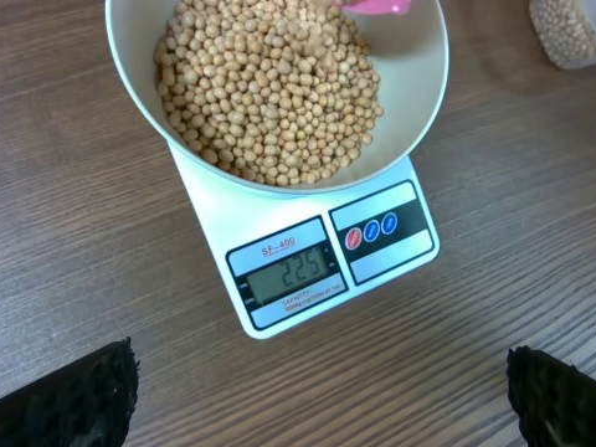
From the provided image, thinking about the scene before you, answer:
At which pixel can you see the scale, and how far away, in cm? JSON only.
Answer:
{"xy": [306, 217], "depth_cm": 26.9}

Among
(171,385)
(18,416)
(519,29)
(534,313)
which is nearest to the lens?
(18,416)

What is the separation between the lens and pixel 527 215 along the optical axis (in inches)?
12.69

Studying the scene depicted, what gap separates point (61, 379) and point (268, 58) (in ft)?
0.675

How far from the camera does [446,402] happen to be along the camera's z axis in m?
0.291

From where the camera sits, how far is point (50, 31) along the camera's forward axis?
27.8cm

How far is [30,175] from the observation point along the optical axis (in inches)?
10.43

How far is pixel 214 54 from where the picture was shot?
0.747ft

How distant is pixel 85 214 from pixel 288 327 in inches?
5.84

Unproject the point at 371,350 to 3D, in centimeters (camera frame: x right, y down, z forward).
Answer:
(5.4, 9.2, 28.7)

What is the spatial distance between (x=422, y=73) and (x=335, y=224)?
0.356ft

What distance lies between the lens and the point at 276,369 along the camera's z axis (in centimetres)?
27.4

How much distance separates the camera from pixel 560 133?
0.339m

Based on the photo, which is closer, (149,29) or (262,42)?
(149,29)

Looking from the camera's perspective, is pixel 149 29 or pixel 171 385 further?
pixel 171 385

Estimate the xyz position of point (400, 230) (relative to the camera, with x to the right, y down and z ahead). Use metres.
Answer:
(0.074, 0.005, 0.283)

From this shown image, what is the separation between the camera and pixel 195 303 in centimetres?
27.1

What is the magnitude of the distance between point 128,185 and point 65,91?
0.074 meters
